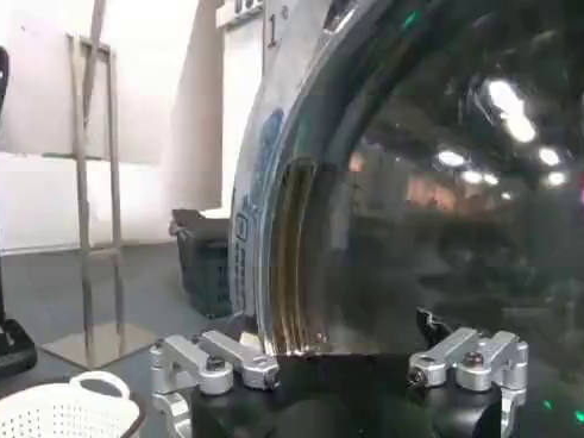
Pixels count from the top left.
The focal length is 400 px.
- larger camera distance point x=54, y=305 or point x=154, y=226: point x=154, y=226
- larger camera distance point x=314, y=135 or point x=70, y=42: point x=70, y=42
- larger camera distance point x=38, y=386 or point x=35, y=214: point x=35, y=214
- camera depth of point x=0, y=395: 2.4ft
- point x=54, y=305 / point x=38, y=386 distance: 4.1ft
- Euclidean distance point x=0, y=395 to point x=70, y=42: 3.4ft
